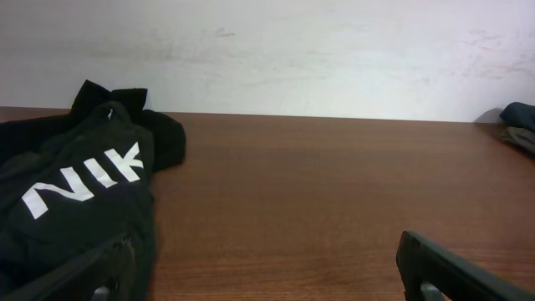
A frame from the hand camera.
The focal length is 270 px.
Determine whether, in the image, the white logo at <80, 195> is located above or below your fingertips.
above
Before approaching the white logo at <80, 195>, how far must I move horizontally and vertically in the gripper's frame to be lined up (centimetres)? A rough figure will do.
left by 23 / down by 12
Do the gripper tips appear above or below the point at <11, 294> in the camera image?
above
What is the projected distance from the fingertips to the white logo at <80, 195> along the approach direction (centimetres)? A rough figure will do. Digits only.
20
